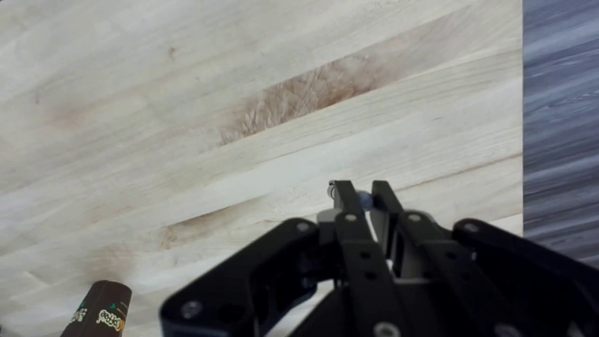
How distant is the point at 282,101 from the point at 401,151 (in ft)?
0.47

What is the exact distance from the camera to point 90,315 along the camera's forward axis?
0.49m

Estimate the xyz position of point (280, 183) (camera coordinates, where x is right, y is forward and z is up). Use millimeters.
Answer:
(-26, 411, -17)

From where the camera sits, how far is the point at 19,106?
33.7cm

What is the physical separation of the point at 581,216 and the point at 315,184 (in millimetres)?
2015

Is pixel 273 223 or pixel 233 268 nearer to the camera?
pixel 233 268

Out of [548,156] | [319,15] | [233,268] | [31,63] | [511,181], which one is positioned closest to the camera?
[233,268]

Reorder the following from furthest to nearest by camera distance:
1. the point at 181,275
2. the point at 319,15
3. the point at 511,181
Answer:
the point at 181,275, the point at 511,181, the point at 319,15

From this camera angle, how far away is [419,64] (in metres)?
0.32

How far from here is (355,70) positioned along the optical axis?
318 mm

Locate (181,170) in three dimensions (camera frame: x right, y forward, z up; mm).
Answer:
(-139, 395, -1)

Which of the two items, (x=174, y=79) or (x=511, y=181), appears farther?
(x=511, y=181)

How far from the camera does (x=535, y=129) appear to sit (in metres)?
1.45

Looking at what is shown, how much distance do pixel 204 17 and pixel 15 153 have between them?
27.0 centimetres

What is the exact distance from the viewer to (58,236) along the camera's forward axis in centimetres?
46.9

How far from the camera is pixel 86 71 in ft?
1.03

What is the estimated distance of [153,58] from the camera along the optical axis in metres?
0.31

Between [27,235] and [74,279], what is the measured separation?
112 mm

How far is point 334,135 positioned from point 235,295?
29.1 cm

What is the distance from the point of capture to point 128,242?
0.48m

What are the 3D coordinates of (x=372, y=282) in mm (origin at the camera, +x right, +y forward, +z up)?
(18, 86, -28)

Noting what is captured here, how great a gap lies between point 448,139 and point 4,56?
0.43m
